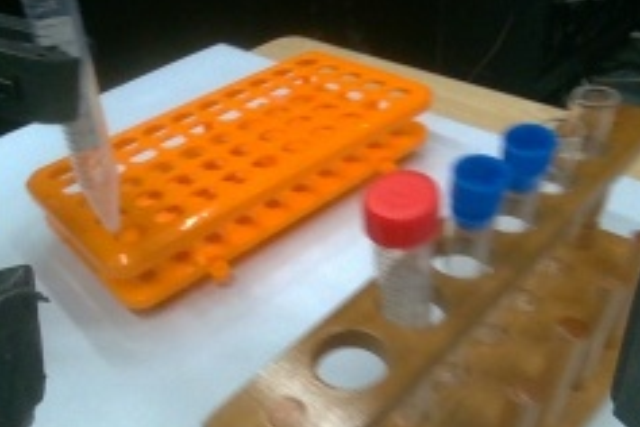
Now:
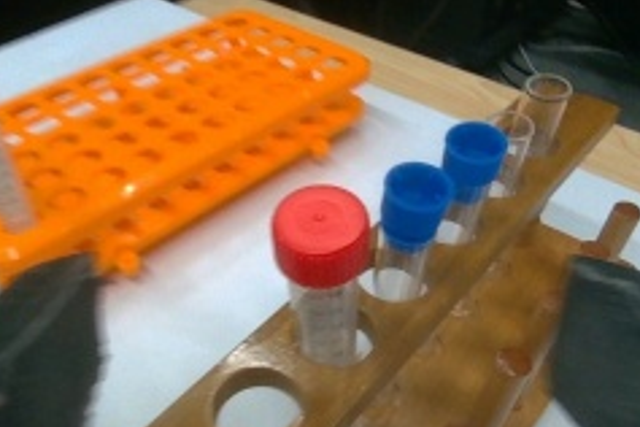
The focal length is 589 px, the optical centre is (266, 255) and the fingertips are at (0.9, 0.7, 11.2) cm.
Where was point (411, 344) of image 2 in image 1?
[479, 311]
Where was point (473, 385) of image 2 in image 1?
[537, 367]
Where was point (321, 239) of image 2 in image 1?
[402, 209]
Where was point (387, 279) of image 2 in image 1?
[457, 263]
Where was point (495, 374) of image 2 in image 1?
[556, 340]
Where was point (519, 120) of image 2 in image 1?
[570, 125]
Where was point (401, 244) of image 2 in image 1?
[466, 223]
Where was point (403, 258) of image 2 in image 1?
[470, 240]
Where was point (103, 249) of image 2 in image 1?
[198, 259]
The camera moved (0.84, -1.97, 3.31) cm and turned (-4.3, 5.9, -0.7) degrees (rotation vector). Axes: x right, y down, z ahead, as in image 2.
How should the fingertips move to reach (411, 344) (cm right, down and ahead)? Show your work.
In image 1: (479, 311)
Lens distortion: small
With the camera's turn undone = (479, 311) rotated by (4.3, -5.9, 0.7) degrees = (411, 268)
Disparity in y = 268 − 344 = -76 px
Pixels from centre = 268 − 255 = 13 px
Depth = (focal length × move down − pixels from centre × move ahead) / disparity = (589 × (-1.97) − 13 × 3.31) / (-76) = (-1160.33 − 43.03) / (-76) = -1203.36 / (-76) = 15.8 cm
Right of the camera = (x − centre x) × depth / focal length = (411 − 266) × 15.8 / 589 = 3.9 cm
Down from the camera = (y − centre y) × depth / focal length = (344 − 255) × 15.8 / 589 = 2.4 cm
Offset = (right, down, depth) − fingertips = (3.9, 2.4, 15.8) − (0.9, 0.7, 11.2) = (3.0, 1.7, 4.6) cm
Between the fingers? no
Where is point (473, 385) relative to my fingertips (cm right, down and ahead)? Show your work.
In image 1: (537, 367)
Lens distortion: small
With the camera's turn undone = (537, 367) rotated by (4.3, -5.9, 0.7) degrees = (463, 321)
Disparity in y = 321 − 385 = -64 px
Pixels from centre = 321 − 255 = 66 px
Depth = (focal length × move down − pixels from centre × move ahead) / disparity = (589 × (-1.97) − 66 × 3.31) / (-64) = (-1160.33 − 218.46) / (-64) = -1378.79 / (-64) = 21.5 cm
Right of the camera = (x − centre x) × depth / focal length = (473 − 266) × 21.5 / 589 = 7.6 cm
Down from the camera = (y − centre y) × depth / focal length = (385 − 255) × 21.5 / 589 = 4.7 cm
Offset = (right, down, depth) − fingertips = (7.6, 4.7, 21.5) − (0.9, 0.7, 11.2) = (6.7, 4.0, 10.3) cm
Between the fingers? no
